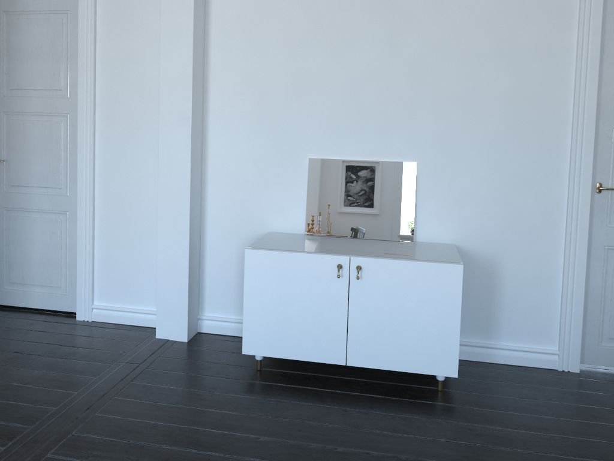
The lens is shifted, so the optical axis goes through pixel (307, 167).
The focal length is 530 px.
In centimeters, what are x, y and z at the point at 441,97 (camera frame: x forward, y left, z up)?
(330, -84, 44)

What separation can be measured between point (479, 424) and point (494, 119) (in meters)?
1.72

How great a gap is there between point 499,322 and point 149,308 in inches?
93.0

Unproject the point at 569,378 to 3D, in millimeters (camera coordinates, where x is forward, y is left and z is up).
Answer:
(3128, -1558, -1249)

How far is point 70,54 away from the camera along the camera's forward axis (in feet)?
12.5

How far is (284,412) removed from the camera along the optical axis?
2.64 metres

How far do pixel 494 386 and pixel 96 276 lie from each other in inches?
108

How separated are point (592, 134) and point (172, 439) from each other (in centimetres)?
280

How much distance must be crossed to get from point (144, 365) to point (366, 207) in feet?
5.39

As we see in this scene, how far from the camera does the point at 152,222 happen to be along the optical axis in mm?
3708

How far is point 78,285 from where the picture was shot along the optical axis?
3.81 metres

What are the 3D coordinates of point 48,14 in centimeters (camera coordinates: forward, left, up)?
(384, 188, 111)

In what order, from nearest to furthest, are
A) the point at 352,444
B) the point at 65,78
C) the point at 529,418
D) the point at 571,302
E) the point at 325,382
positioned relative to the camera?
the point at 352,444, the point at 529,418, the point at 325,382, the point at 571,302, the point at 65,78

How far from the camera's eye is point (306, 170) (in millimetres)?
3486

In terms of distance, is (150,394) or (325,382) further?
(325,382)

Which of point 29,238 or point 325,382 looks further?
point 29,238

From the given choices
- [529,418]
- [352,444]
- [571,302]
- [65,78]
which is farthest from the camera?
[65,78]

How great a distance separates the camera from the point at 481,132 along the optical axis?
10.7ft

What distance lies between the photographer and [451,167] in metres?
3.32

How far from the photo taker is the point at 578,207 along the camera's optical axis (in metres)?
3.17

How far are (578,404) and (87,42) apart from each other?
149 inches

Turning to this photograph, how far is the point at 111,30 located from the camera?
3688mm

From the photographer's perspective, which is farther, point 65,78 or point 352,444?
point 65,78
